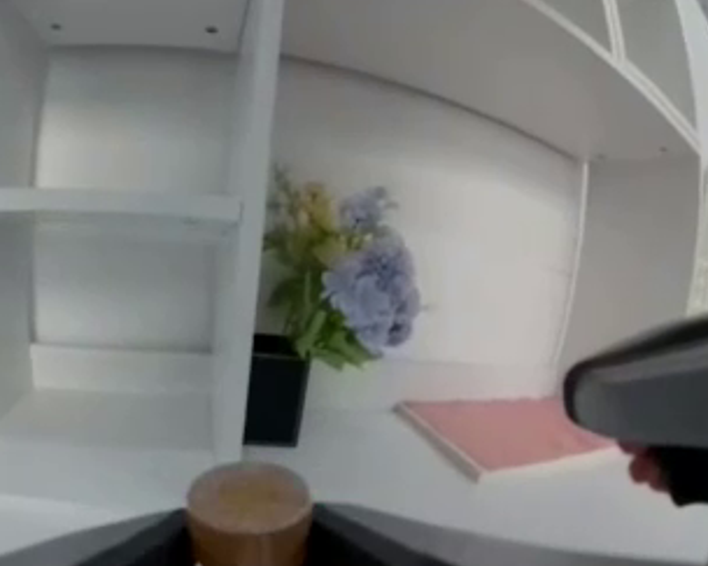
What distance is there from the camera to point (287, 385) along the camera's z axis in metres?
0.391

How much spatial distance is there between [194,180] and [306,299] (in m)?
0.222

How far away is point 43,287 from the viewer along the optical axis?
1.142 feet

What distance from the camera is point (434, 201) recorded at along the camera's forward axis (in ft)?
2.000

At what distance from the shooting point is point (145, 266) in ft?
1.354

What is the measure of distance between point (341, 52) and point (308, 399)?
20.33 inches

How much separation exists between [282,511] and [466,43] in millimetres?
534

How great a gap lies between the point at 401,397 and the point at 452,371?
112 mm

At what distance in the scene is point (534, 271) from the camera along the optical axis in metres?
0.729

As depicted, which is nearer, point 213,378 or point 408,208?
point 213,378

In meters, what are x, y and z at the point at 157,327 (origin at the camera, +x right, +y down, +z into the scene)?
(-0.266, 0.057, 0.425)

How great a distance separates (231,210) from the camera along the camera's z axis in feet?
0.749

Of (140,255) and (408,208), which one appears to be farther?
(408,208)

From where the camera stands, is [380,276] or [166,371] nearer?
[380,276]

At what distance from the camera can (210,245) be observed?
45.1cm

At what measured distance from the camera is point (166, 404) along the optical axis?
399 mm

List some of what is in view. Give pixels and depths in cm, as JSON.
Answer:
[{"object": "bottle", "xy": [252, 541], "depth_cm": 7.2}]

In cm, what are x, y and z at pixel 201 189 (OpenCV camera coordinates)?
(-19.5, -13.1, 43.6)
